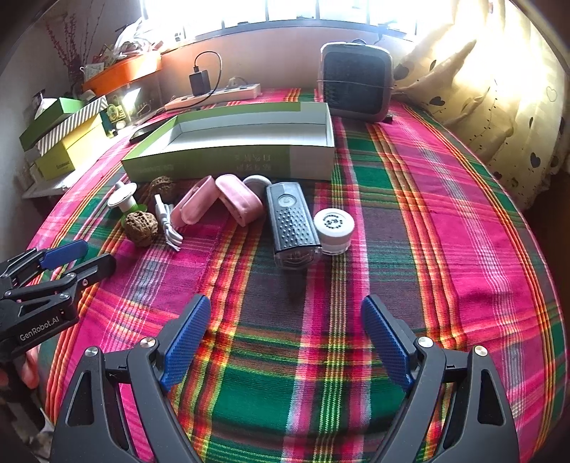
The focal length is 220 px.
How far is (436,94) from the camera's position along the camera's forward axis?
14.33 inches

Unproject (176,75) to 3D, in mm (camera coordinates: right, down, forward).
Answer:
(-356, -542, 512)

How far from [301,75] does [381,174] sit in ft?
1.616

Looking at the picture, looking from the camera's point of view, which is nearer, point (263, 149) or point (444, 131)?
point (263, 149)

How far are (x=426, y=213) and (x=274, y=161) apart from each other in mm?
144

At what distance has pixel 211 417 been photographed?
0.079 metres

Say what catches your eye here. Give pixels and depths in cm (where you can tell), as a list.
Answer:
- black bike light (292, 224): 13.2 cm
- curtain (499, 78)
- small heater (356, 82): 25.4 cm
- small white jar (335, 229): 13.3 cm
- white USB cable (167, 228)

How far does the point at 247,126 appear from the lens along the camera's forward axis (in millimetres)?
291

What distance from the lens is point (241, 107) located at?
0.276 meters

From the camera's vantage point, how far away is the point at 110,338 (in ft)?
0.344

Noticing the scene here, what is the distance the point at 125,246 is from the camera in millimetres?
159

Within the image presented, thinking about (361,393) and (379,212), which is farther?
(379,212)

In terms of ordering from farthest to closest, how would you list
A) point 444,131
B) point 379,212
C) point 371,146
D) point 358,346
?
point 444,131 → point 371,146 → point 379,212 → point 358,346

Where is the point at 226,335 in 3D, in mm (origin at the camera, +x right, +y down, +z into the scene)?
(-32, 54, 111)

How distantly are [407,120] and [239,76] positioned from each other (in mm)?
486

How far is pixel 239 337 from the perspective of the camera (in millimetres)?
110

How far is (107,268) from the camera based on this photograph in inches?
5.26

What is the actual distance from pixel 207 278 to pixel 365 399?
11.9 cm
